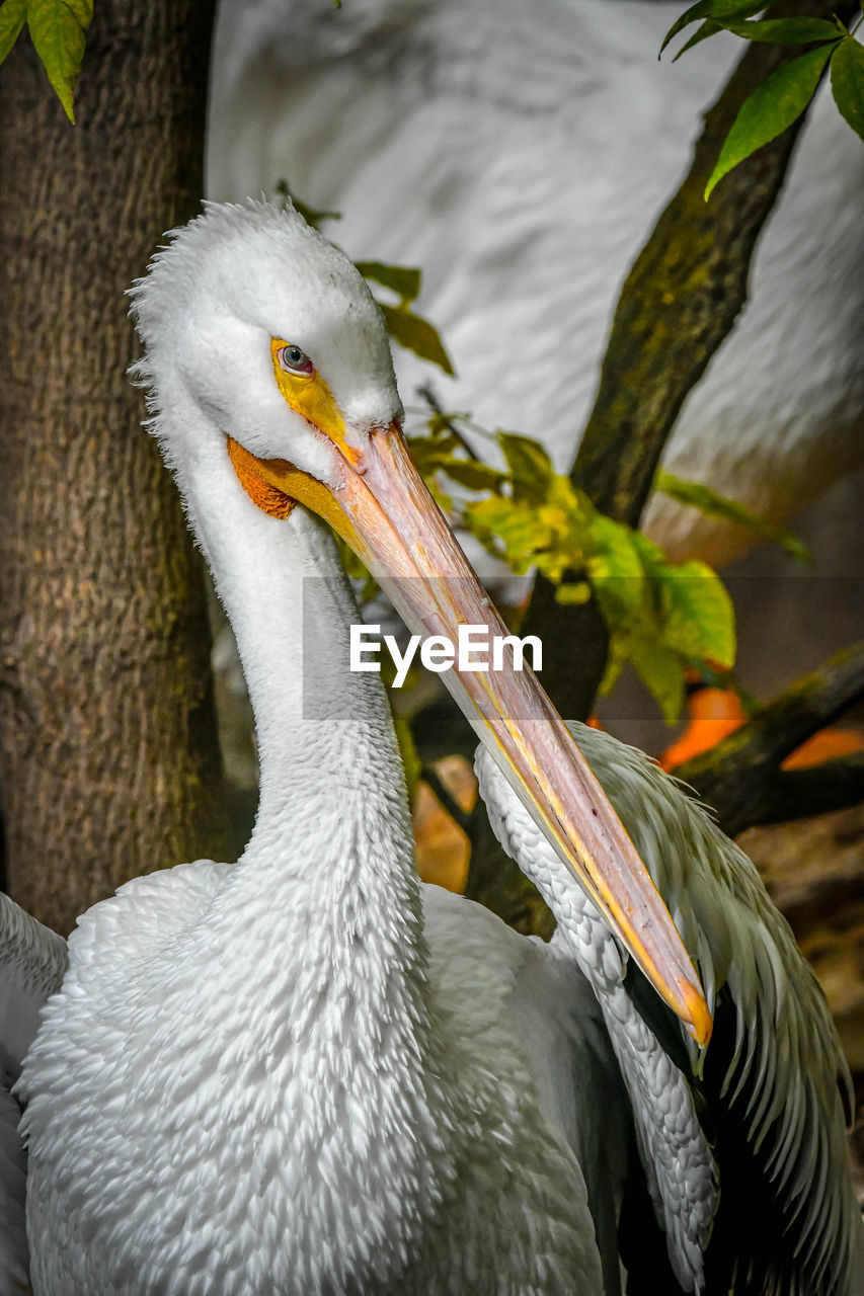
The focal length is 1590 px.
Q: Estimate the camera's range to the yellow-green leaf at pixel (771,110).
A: ~27.3 inches
